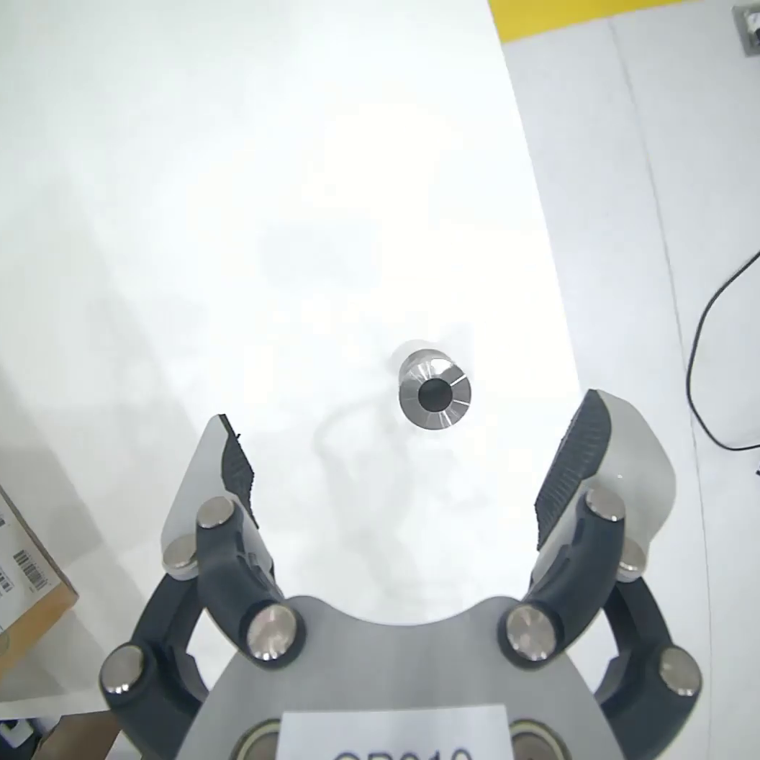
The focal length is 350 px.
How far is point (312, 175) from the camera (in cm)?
20.6
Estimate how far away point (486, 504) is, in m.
0.263
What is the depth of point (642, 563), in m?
0.077
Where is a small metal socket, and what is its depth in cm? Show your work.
Location: (434, 390)
Endpoints: (399, 389), (471, 389)
Size in the image = 471 − 399 = 72 px
True size ≈ 3.8 cm
Depth = focal length × true size ÷ size in the image = 350 × 3.8 ÷ 72 = 18.5 cm
